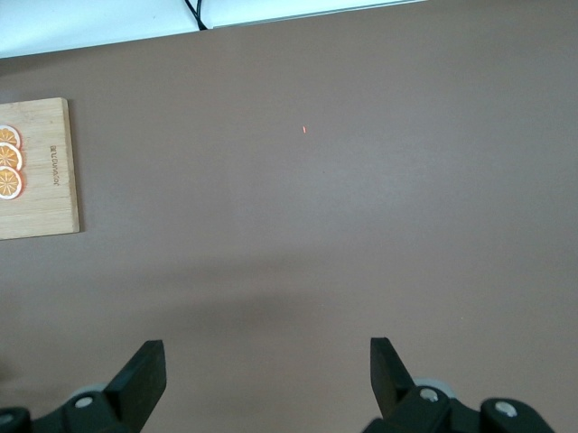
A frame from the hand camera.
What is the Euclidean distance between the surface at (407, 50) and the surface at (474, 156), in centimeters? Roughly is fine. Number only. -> 21
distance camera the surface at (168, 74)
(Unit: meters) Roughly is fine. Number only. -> 0.61
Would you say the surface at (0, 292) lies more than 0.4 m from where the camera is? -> Yes.
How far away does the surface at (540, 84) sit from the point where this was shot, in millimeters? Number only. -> 569
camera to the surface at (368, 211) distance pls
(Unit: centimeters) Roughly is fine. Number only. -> 59
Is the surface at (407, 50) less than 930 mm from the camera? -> Yes.
